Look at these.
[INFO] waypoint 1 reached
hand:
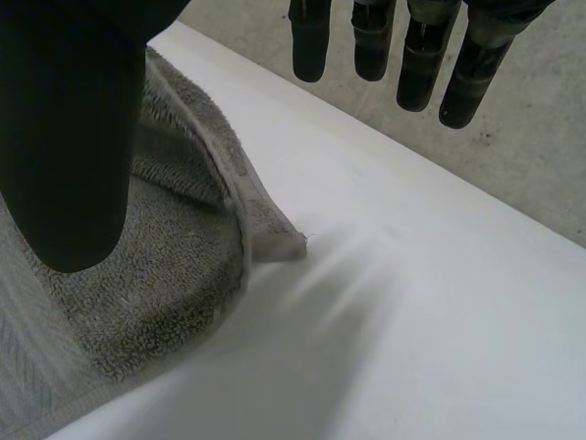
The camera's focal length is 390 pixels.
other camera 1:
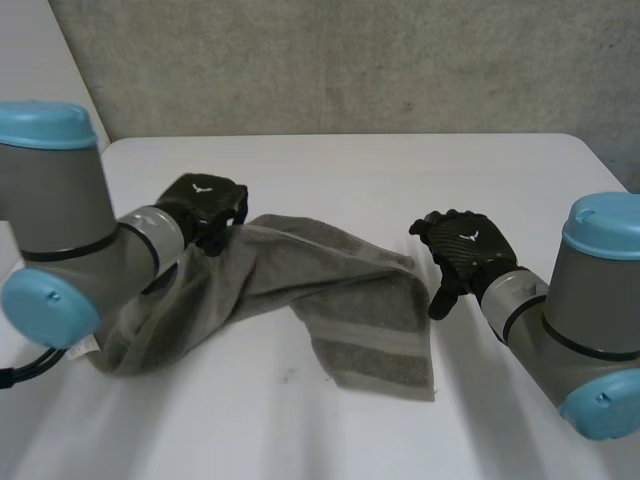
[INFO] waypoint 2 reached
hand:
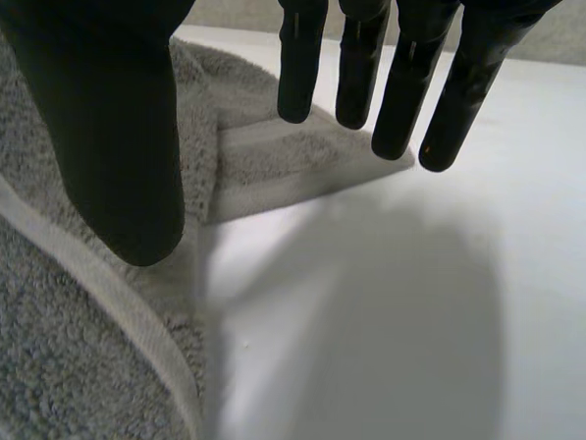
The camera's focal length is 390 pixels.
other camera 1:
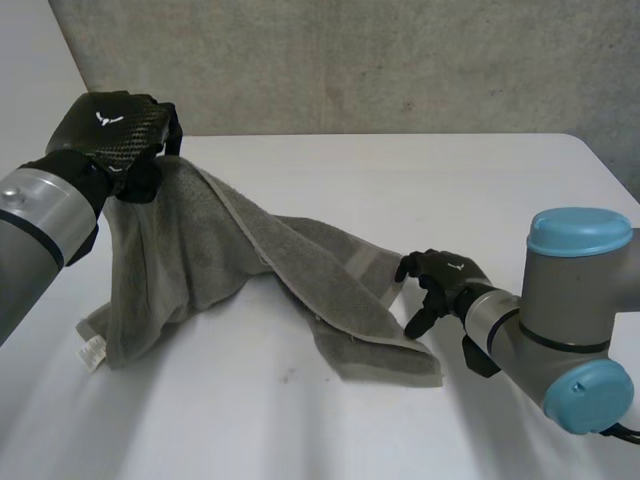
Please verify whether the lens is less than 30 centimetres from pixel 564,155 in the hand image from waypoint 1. no
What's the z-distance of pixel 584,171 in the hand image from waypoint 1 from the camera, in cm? Around 55.0 centimetres.
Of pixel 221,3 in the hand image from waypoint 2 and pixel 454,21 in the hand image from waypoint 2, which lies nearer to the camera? Pixel 454,21 in the hand image from waypoint 2 is nearer.
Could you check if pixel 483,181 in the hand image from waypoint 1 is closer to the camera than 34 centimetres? no
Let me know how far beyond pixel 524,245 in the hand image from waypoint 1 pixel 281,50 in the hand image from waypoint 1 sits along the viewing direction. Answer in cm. Pixel 281,50 in the hand image from waypoint 1 is 22.5 centimetres farther back.
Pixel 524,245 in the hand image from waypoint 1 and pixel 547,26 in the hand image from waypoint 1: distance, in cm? About 30.6 centimetres, straight-line.
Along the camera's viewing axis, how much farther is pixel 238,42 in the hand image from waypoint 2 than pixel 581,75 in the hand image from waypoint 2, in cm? Pixel 238,42 in the hand image from waypoint 2 is farther by 19.1 centimetres.
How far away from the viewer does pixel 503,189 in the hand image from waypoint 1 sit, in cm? The depth is 61.1 centimetres.
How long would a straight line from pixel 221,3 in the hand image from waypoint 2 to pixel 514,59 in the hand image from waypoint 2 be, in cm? I get 54.3 centimetres.
